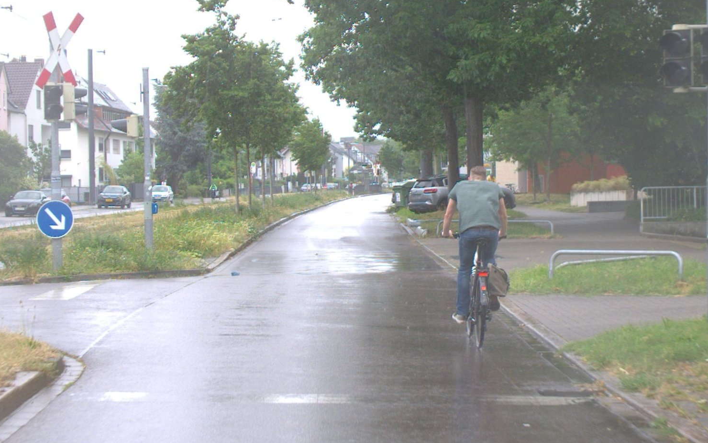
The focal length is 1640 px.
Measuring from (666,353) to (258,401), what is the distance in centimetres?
407

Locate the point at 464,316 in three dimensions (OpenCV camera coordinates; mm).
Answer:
(1038, 888, 15401)

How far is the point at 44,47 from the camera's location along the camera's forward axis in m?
26.0

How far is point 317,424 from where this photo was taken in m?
10.5

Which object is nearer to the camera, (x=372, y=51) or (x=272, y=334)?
(x=272, y=334)

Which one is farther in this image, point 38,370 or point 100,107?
point 100,107

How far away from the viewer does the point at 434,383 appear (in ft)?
41.7

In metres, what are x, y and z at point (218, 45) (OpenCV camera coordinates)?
(-4.22, -5.45, 51.08)

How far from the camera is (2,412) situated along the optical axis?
403 inches

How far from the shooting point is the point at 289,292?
22657 mm

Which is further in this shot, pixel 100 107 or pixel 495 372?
pixel 100 107

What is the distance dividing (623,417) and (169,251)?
17.4 meters

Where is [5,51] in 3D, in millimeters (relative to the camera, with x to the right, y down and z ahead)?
(-5524, -2683, 25879)

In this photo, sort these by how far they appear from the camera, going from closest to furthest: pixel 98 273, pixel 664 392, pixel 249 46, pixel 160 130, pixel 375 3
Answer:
pixel 664 392 < pixel 98 273 < pixel 160 130 < pixel 375 3 < pixel 249 46

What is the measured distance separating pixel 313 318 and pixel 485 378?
12.5ft

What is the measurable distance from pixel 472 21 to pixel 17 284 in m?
21.3

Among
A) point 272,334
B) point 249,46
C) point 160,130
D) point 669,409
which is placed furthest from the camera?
point 249,46

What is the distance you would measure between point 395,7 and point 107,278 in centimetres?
1943

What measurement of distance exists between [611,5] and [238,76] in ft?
40.0

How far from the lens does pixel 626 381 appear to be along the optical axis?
502 inches

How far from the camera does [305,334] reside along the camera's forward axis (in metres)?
16.7

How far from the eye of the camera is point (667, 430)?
10.4m

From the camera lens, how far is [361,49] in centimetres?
5295
